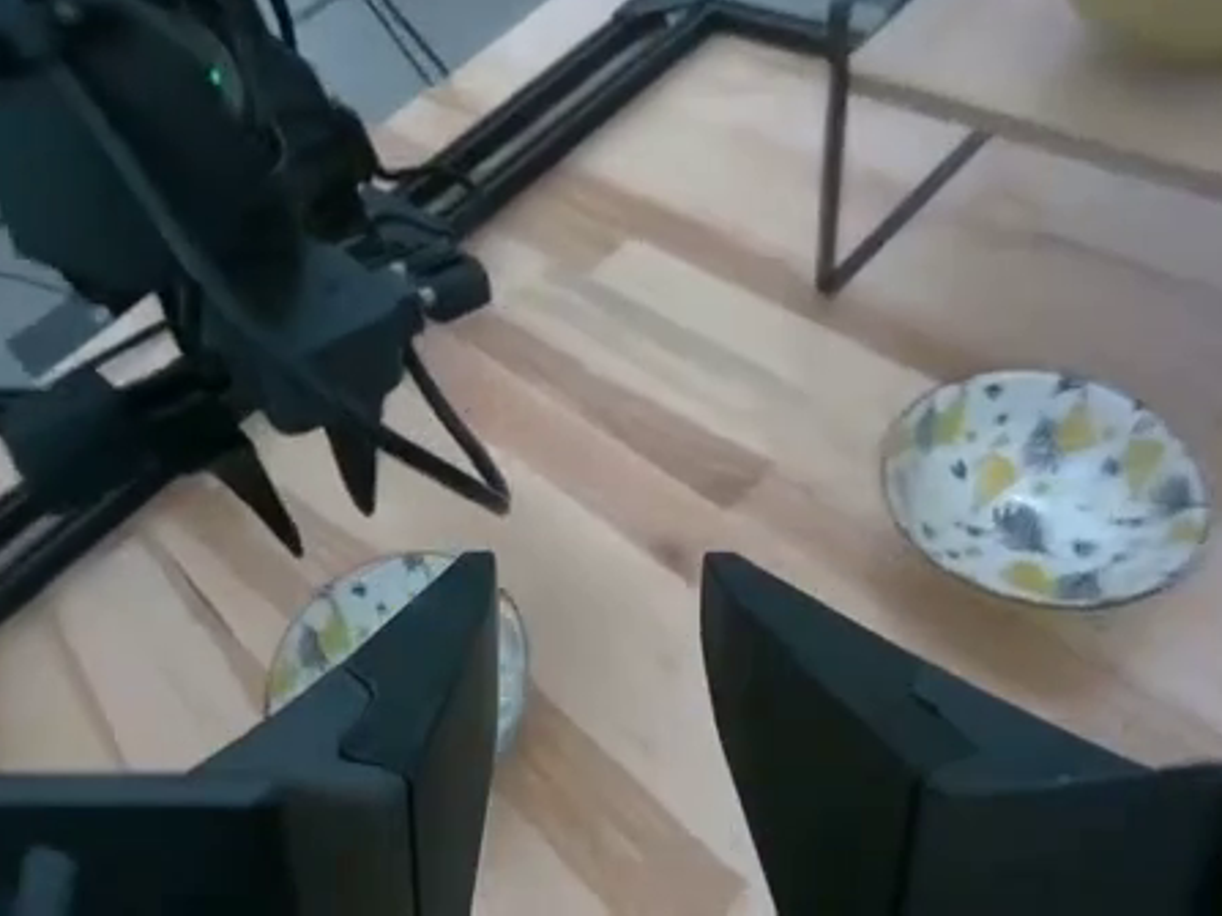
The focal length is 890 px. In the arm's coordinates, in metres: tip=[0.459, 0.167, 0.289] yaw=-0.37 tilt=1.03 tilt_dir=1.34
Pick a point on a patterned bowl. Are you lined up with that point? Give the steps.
Patterned bowl: pixel (362, 600)
Where the gripper would land if lowered vertically: below the picture
Error right in the picture ≈ -0.151 m
Error up in the picture ≈ 0.143 m
Picture right, in the arm's axes = (cos(yaw), sin(yaw)) = (cos(-0.37), sin(-0.37)) = (0.932, -0.362)
Picture up, in the arm's axes = (-sin(yaw), cos(yaw)) = (0.362, 0.932)
Move = error right * picture right + error up * picture up = -0.151 * (0.932, -0.362) + 0.143 * (0.362, 0.932) = (-0.089, 0.188) m
Goal = tip + move = (0.459, 0.167) + (-0.089, 0.188) = (0.370, 0.355) m
Length of the move = sqrt((-0.089)^2 + 0.188^2) = 0.208 m
Lined up (within 0.02 m)? 0.208 >= 0.02, so no
